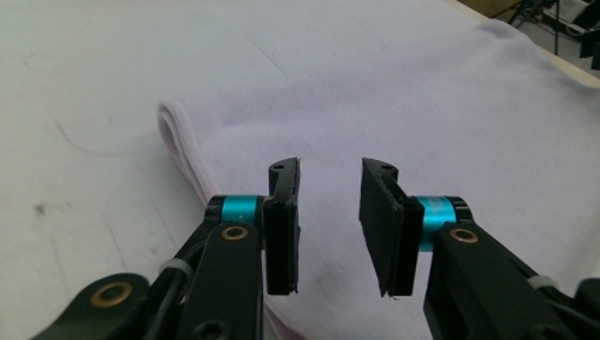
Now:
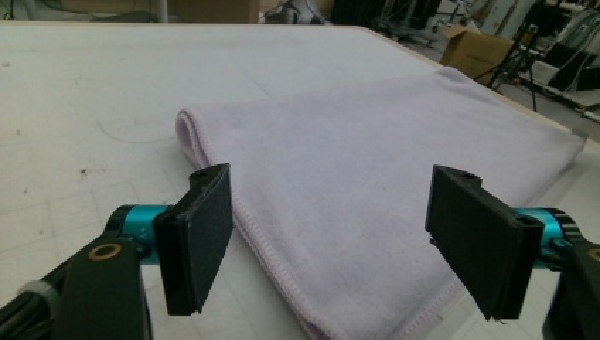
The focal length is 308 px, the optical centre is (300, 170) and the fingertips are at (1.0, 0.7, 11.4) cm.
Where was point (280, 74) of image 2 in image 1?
[291, 36]
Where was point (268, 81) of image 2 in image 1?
[276, 47]
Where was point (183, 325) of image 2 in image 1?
out of view
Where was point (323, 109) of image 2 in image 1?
[346, 88]
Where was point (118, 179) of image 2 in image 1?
[89, 217]
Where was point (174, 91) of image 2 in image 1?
[160, 68]
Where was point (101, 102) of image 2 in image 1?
[62, 92]
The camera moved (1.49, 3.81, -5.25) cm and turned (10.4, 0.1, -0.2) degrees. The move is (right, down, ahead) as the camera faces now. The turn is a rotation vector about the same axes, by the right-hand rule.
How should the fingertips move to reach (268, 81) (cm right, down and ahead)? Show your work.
Match in image 1: (276, 47)
Lens distortion: small
Without the rotation = (276, 47) rotated by (-10.4, -0.1, 0.2) degrees = (277, 108)
Shift in y = 108 - 81 = 27 px
Pixels from centre = 108 - 170 = -62 px
Depth = (focal length * move down - pixels from centre * move ahead) / shift = (308 * 3.81 - (-62) * (-5.25)) / 27 = (1173.48 - 325.5) / 27 = 847.98 / 27 = 31.4 cm
Right of the camera = (x - centre x) * depth / focal length = (268 - 300) * 31.4 / 308 = -3.3 cm
Down from the camera = (y - centre y) * depth / focal length = (81 - 170) * 31.4 / 308 = -9.1 cm
Offset = (right, down, depth) - fingertips = (-3.3, -9.1, 31.4) - (1.0, 0.7, 11.4) = (-4.3, -9.8, 20.0) cm
Would closing now pinch that exact spot? no
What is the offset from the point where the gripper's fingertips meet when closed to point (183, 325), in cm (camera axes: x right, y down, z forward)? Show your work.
Match in image 1: out of view, so can't triangulate
Estimated depth ~ 12.6 cm
Right of the camera = (x - centre x) * depth / focal length = (183 - 300) * 12.6 / 308 = -4.8 cm
Down from the camera = (y - centre y) * depth / focal length = (325 - 170) * 12.6 / 308 = 6.3 cm
Offset = (right, down, depth) - fingertips = (-4.8, 6.3, 12.6) - (1.0, 0.7, 11.4) = (-5.8, 5.6, 1.2) cm
Would closing now pinch that exact spot? no
